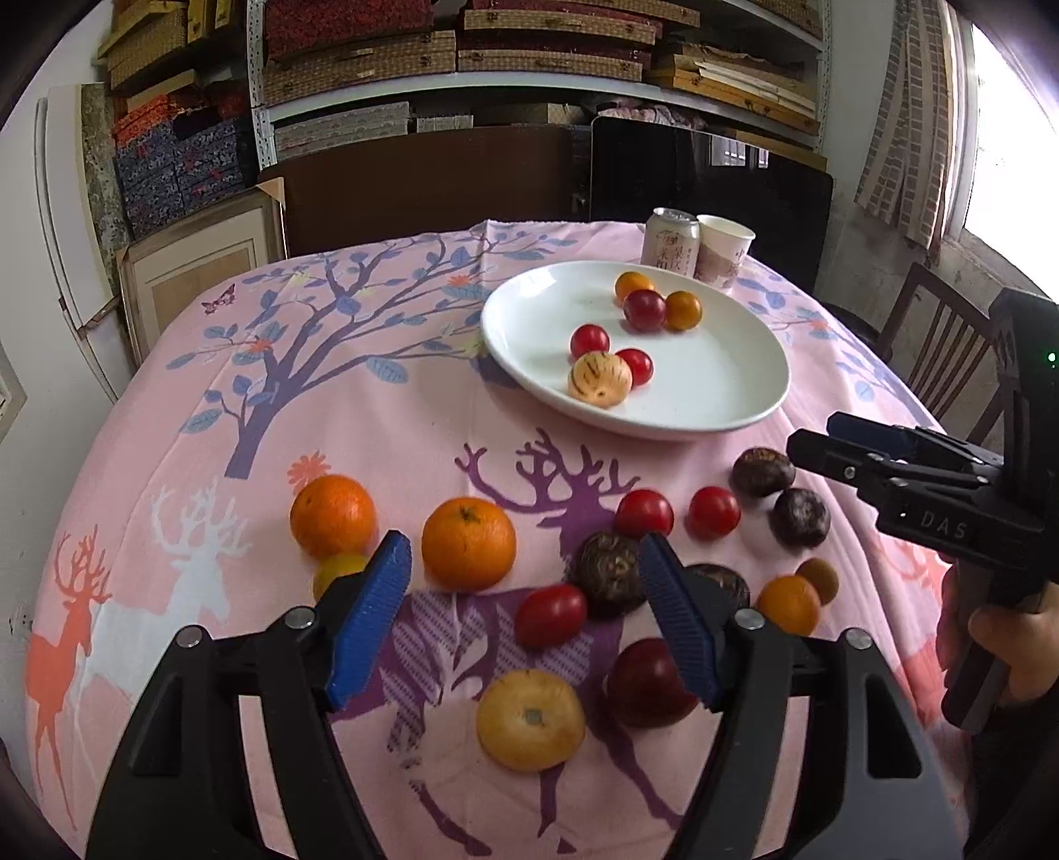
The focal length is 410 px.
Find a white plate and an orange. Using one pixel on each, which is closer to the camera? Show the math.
White plate: pixel (722, 374), depth ~ 30.7 cm
Orange: pixel (468, 538), depth ~ 17.0 cm
Depths: 17.0 < 30.7
Closer: orange
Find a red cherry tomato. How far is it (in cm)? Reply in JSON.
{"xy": [715, 512], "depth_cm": 19.7}
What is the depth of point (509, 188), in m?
0.98
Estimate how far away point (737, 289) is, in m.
0.43
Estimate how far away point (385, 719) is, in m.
0.14
